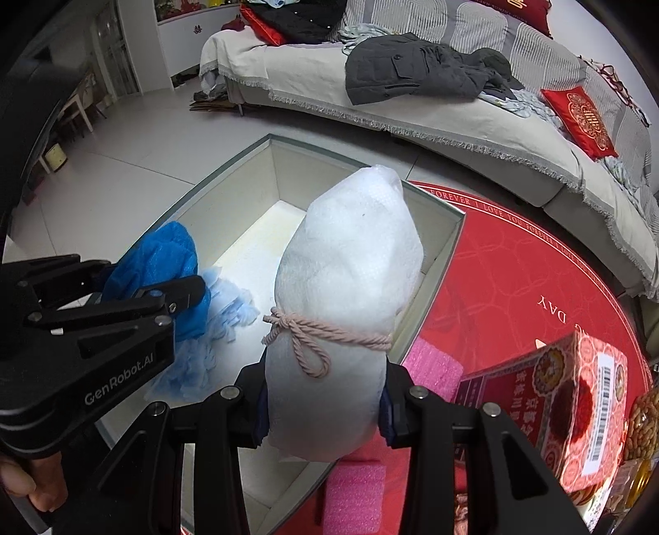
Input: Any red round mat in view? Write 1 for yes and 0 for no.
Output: 1
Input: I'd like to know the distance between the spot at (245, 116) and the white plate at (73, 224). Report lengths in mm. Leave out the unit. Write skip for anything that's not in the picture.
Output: skip
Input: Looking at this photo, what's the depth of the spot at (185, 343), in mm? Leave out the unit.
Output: 182
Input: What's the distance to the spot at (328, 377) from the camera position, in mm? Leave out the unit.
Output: 76
